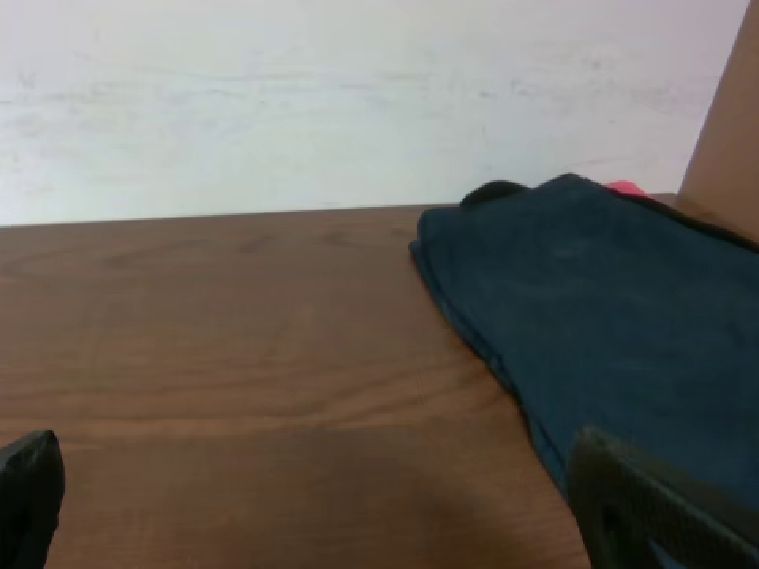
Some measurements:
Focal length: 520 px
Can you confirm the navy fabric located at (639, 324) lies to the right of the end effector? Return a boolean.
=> true
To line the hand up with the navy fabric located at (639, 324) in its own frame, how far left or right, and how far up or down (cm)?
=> To center the navy fabric located at (639, 324) on the tool axis, the gripper moves 23.8 centimetres right and 11.1 centimetres down.
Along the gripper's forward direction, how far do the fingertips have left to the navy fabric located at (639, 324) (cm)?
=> For the fingertips to be even with the navy fabric located at (639, 324), the arm must advance 25.4 centimetres.
